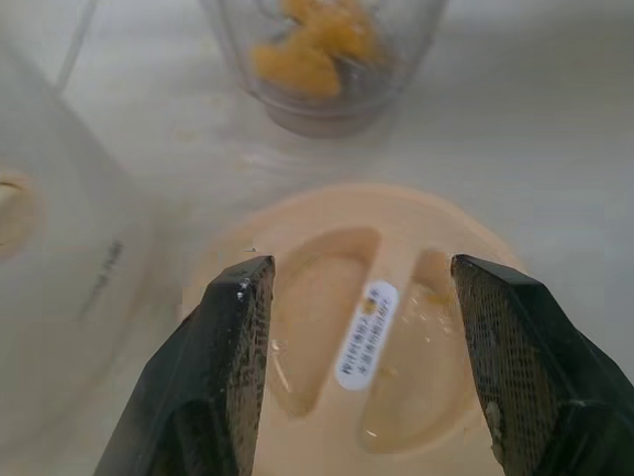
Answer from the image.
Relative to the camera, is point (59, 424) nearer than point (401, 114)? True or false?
True

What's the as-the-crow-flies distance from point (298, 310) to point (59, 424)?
8.9 centimeters

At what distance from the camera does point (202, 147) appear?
20.0 centimeters

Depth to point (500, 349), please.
7.5 centimeters

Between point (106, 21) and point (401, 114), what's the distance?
17.7 centimeters

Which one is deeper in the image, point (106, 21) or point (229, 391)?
Point (106, 21)

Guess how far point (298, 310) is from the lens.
14.7 centimeters

